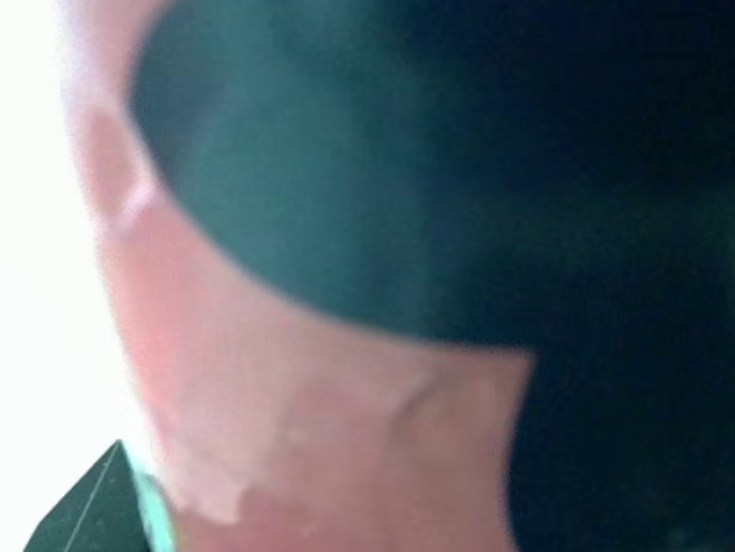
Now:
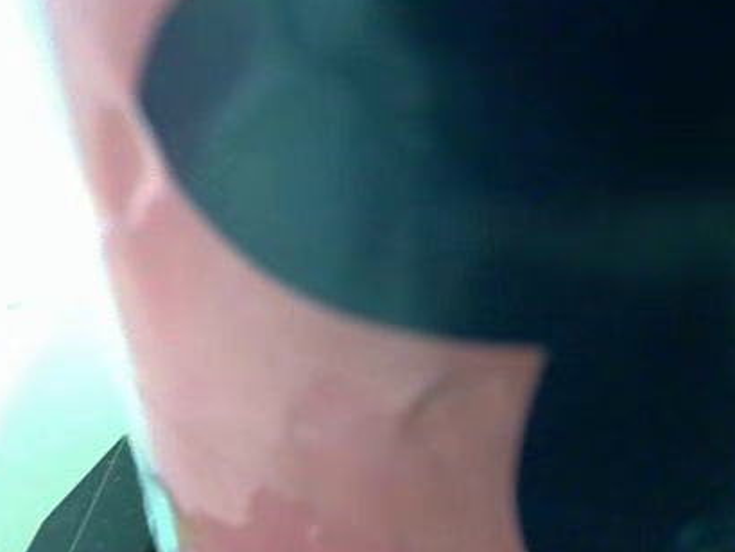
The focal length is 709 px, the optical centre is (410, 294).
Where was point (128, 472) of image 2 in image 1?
on the gripper
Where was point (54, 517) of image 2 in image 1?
on the gripper
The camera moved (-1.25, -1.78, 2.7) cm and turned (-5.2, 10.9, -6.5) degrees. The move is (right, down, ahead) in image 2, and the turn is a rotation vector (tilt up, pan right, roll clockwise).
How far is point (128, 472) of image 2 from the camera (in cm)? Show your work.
Match in image 1: it moves with the camera, so can't triangulate
Depth by eye ≈ 6.7 cm
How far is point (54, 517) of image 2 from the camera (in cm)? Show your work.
Match in image 1: it moves with the camera, so can't triangulate
Depth by eye ≈ 7.3 cm
